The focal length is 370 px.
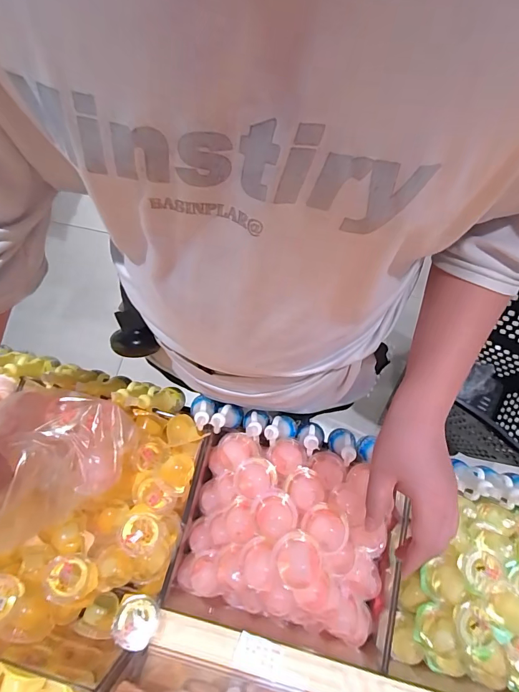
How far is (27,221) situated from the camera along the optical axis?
0.345 meters

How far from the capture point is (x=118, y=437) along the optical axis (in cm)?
46.8

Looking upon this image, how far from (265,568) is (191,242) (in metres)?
0.366

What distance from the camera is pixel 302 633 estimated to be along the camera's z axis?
53.2 cm

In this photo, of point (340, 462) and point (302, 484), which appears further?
point (340, 462)

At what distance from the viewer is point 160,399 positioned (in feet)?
1.934

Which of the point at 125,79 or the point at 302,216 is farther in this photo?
the point at 302,216

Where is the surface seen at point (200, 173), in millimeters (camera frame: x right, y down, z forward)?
(-34, -100, 211)

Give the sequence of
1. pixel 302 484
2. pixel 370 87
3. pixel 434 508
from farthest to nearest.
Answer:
pixel 302 484, pixel 434 508, pixel 370 87

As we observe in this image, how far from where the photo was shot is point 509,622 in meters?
0.438

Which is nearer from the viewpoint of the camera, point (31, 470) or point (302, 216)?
point (302, 216)

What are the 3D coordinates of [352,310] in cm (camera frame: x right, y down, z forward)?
(7.7, -2.9, 30.4)

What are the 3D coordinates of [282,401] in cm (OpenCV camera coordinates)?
(3.0, 7.1, 47.0)

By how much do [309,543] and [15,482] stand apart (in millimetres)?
318

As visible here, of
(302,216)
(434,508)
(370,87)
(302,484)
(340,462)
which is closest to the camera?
(370,87)

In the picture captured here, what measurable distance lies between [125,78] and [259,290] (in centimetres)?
14.6

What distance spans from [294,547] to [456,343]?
27.5 centimetres

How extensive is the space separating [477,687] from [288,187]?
27.48 inches

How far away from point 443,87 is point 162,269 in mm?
217

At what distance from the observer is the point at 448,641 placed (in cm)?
45.7

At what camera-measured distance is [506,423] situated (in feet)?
4.232

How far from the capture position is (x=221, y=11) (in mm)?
146

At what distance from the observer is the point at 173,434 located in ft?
1.717
